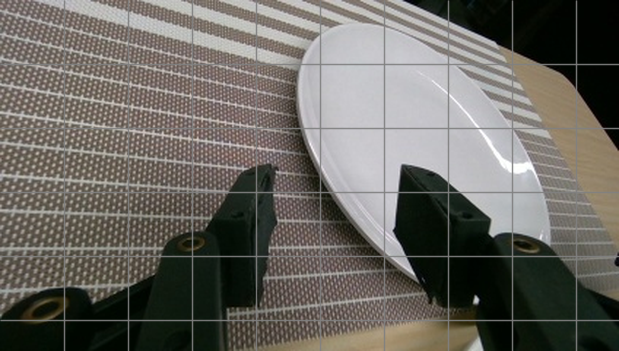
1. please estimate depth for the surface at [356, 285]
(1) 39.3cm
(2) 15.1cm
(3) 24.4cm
2
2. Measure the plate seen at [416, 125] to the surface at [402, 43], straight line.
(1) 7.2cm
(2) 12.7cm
1
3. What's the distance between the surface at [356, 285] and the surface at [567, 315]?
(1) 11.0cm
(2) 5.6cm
1
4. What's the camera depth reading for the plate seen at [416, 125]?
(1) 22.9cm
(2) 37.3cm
1
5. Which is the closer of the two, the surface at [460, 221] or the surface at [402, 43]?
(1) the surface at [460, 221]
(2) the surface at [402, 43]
1
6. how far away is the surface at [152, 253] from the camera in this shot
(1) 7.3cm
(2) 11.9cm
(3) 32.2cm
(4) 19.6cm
2
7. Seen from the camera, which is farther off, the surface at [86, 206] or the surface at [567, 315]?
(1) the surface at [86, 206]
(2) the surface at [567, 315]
1
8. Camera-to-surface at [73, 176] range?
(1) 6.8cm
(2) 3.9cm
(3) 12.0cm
3
